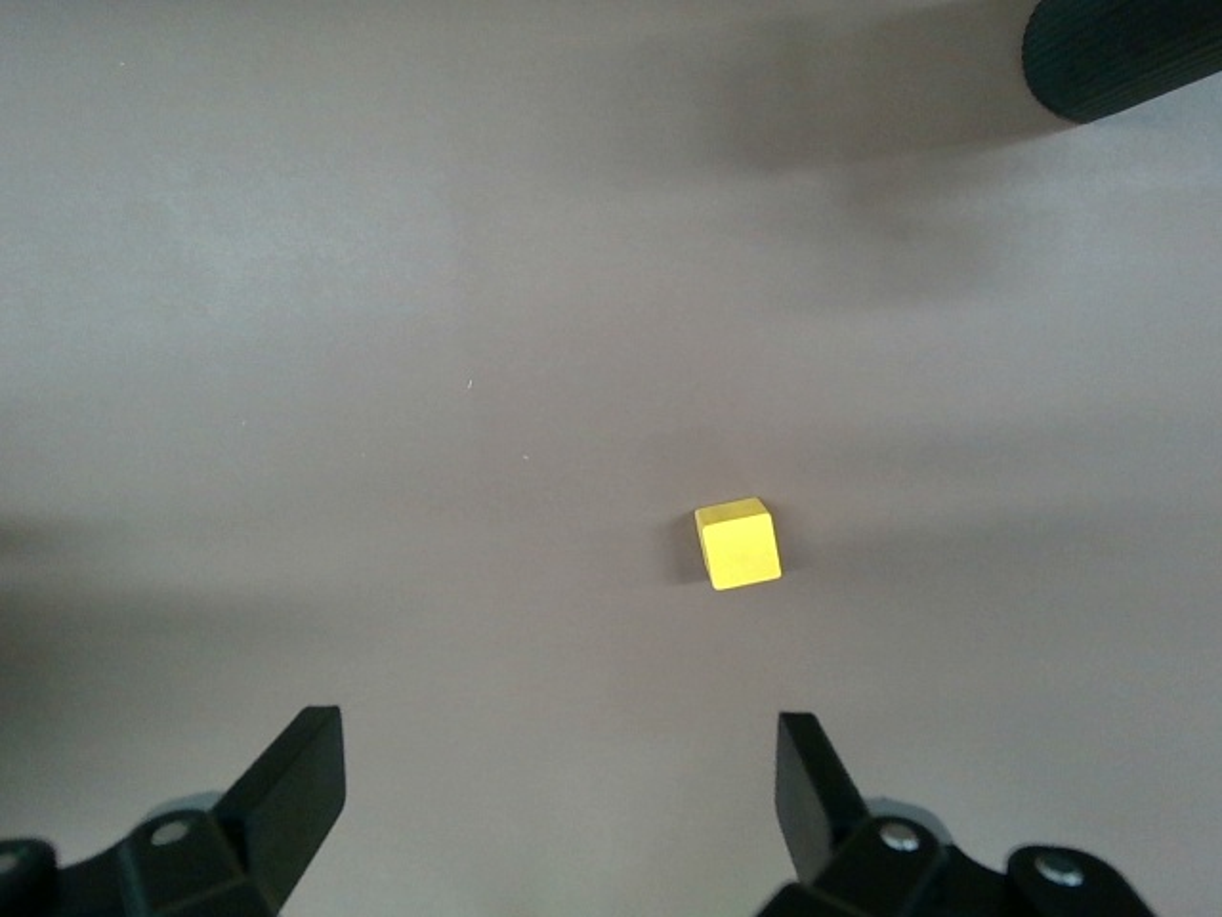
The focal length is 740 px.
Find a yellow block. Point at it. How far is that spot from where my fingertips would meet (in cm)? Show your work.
Where the fingertips would meet: pixel (567, 730), depth: about 16.4 cm
Yellow block: pixel (736, 530), depth: about 52.3 cm
Forward = object depth - fingertip depth = 52.3 - 16.4 = 35.9 cm
Right of the fingertips: about 9.6 cm
Down from the fingertips: about -1.1 cm
Straight-line distance = sqrt(forward^2 + right^2 + down^2) = sqrt(35.9^2 + 9.6^2 + (-1.1)^2) = 37.2 cm
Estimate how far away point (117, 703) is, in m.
0.60
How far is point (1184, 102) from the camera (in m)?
0.51
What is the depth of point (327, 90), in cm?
50.5
